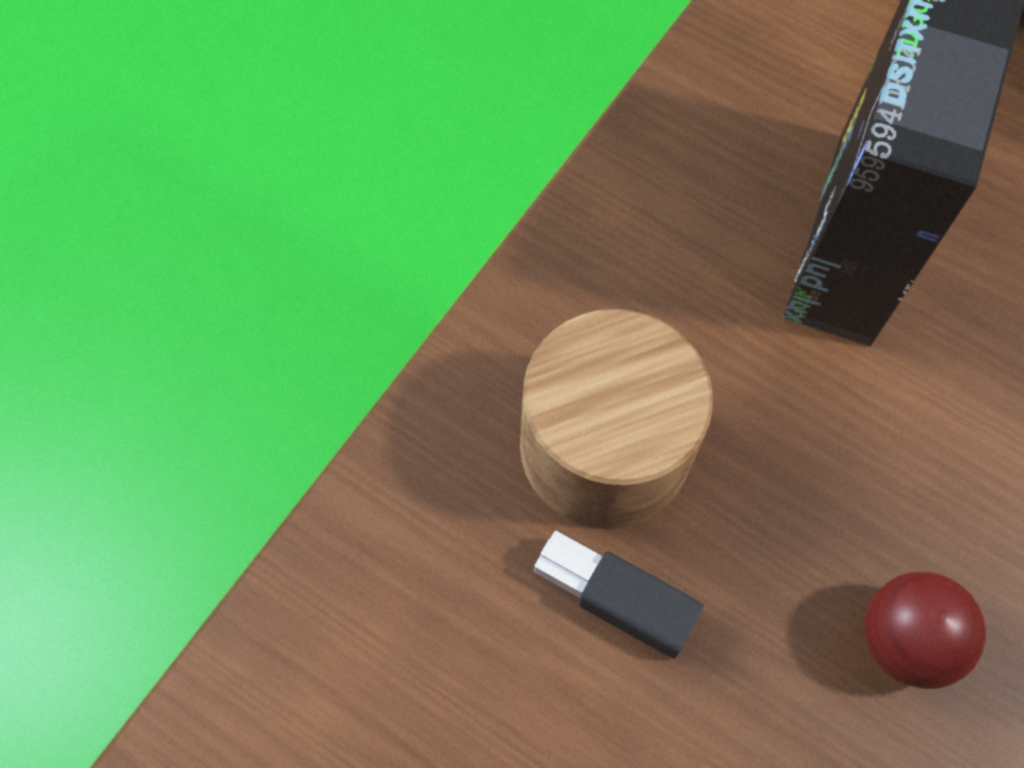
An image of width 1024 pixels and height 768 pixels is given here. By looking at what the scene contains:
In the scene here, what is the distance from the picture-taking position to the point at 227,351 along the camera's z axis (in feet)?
4.555

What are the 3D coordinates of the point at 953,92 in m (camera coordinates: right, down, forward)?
(0.108, -0.071, 0.303)

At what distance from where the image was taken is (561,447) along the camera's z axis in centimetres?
31.9

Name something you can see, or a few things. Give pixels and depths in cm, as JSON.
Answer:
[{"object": "ball", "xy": [925, 630], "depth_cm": 31.4}, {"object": "box", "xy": [904, 162], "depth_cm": 29.6}]

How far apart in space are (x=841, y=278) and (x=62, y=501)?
1.134 m

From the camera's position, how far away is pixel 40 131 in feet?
4.920

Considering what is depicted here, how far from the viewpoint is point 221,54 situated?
5.078ft

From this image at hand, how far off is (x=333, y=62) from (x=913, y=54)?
1318 mm

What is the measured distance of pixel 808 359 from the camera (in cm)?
37.5

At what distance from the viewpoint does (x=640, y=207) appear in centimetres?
39.6

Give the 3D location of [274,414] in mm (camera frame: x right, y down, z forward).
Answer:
(-260, 33, 1359)

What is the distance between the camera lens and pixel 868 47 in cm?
42.2

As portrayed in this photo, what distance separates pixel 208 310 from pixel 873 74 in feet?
3.758

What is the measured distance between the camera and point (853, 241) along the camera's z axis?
13.03 inches

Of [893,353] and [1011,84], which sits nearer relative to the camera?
[893,353]

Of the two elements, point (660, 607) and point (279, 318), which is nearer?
point (660, 607)

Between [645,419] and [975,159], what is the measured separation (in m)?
0.102

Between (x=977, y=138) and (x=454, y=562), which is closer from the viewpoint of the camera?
(x=977, y=138)
